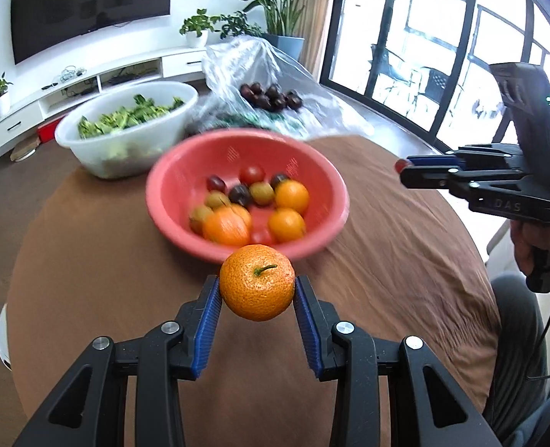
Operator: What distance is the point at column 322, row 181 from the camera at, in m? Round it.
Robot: Somewhere near 0.25 metres.
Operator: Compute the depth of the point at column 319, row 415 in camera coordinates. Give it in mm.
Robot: Depth: 138 millimetres.
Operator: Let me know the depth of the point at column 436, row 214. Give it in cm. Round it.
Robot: It's 33 centimetres away.
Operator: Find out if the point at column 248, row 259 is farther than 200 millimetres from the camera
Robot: no
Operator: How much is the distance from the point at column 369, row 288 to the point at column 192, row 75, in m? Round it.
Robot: About 2.23 metres.
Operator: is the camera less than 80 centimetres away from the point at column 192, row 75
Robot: no
